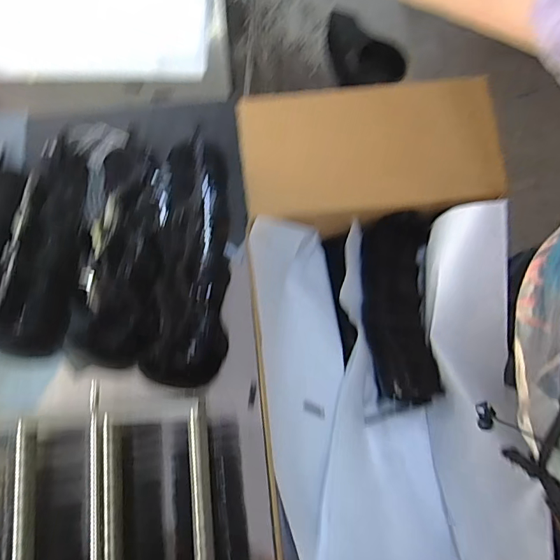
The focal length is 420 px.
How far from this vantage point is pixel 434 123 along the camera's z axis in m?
0.49

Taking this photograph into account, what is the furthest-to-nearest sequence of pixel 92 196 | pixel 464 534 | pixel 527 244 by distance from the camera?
pixel 527 244 > pixel 92 196 > pixel 464 534

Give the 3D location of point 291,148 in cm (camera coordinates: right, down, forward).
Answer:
(1.3, -14.8, 47.0)

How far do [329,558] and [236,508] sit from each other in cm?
13.1

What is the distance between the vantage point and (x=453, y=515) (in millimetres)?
426

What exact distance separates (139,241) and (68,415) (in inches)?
7.42

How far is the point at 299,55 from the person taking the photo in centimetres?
68.7

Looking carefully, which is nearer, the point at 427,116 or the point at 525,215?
the point at 427,116

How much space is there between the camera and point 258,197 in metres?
0.46

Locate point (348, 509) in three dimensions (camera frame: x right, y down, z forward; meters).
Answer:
(0.074, 0.248, 0.460)

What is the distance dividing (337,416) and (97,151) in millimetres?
418

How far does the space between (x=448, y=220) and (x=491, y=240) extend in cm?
4.7

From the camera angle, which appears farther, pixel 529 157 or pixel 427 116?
pixel 529 157

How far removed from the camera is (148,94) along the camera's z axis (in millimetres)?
502

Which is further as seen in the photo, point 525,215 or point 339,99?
point 525,215

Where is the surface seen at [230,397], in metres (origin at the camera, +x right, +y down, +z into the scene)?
(-0.051, 0.118, 0.425)

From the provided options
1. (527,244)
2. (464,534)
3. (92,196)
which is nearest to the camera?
(464,534)

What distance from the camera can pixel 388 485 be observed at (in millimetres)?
483

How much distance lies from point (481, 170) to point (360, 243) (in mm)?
157

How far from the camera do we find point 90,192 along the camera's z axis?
1.562ft

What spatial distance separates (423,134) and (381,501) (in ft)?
1.37

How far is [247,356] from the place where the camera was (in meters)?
0.44

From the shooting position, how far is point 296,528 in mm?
437
